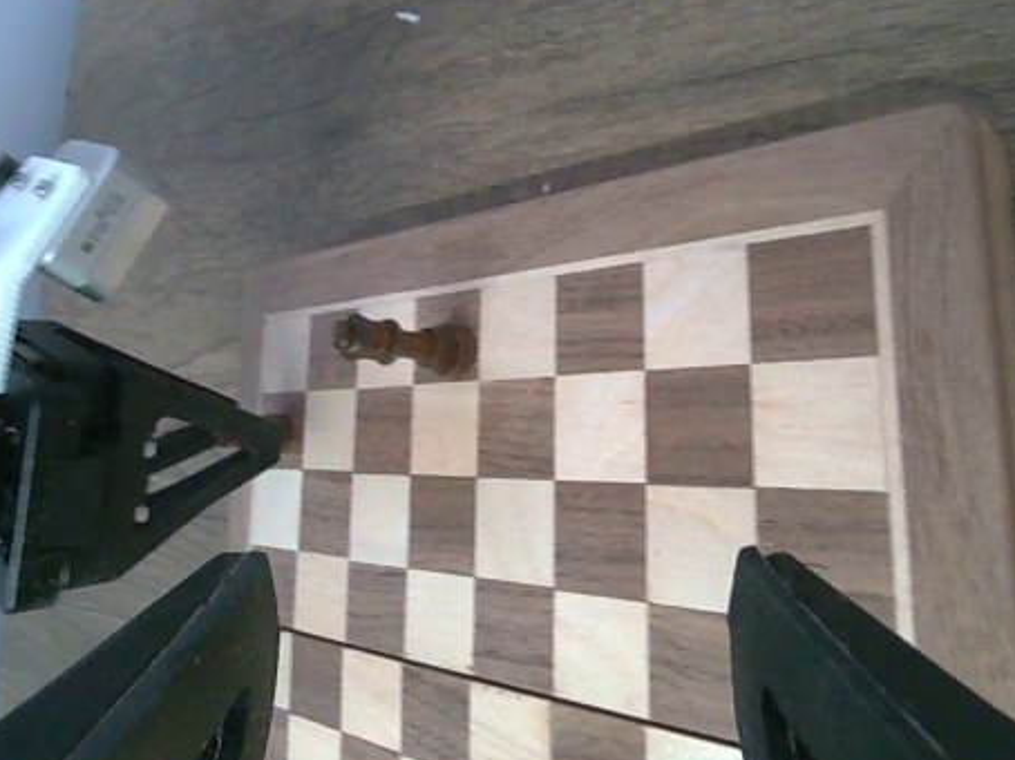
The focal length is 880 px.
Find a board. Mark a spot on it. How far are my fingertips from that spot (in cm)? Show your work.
Where the fingertips would meet: pixel (502, 607), depth ≈ 9.5 cm
Board: pixel (756, 347), depth ≈ 21.3 cm
Forward = object depth - fingertip depth = 21.3 - 9.5 = 11.8 cm
Right of the fingertips ≈ 6.4 cm
Down from the fingertips ≈ -2.1 cm
Total distance = √(forward² + right² + down²) = √(11.8² + 6.4² + (-2.1)²) = 13.6 cm
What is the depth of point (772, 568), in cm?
8.4
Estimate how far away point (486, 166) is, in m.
0.323
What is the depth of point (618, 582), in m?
0.229
